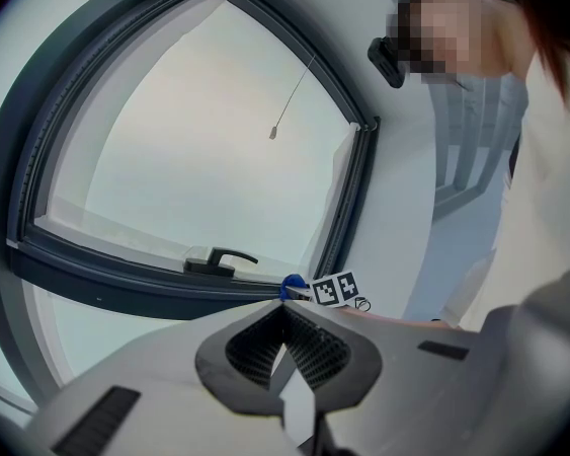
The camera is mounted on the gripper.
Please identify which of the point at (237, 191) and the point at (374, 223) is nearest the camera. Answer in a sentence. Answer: Pretty sure it's the point at (237, 191).
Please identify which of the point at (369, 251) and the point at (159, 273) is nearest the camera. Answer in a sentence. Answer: Pretty sure it's the point at (159, 273).
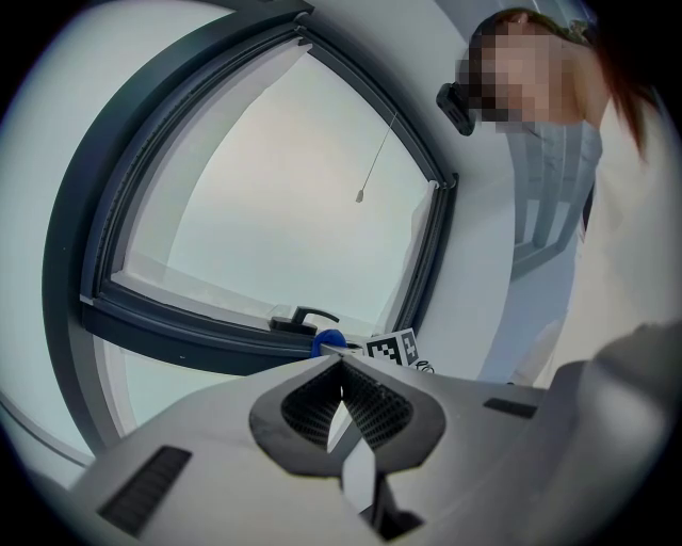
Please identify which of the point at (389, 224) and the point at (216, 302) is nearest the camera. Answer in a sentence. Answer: Pretty sure it's the point at (216, 302).
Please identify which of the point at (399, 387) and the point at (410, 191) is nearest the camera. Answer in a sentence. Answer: Pretty sure it's the point at (399, 387).
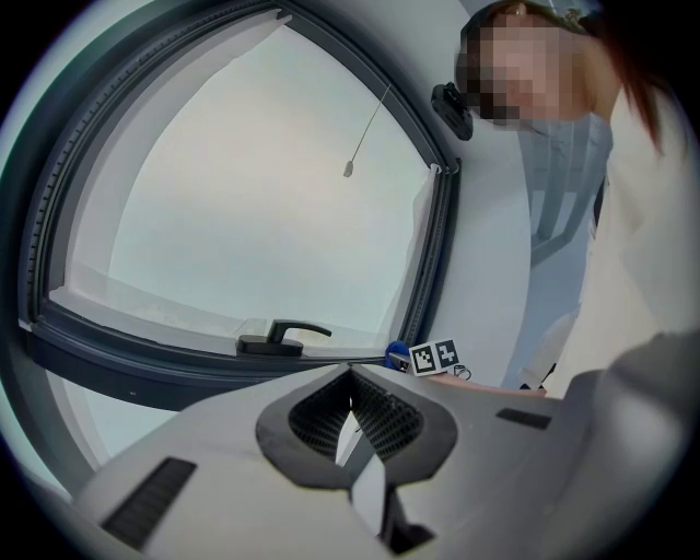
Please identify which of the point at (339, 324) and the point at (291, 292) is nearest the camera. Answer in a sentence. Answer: Pretty sure it's the point at (291, 292).
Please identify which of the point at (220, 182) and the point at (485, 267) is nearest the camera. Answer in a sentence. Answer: Pretty sure it's the point at (220, 182).
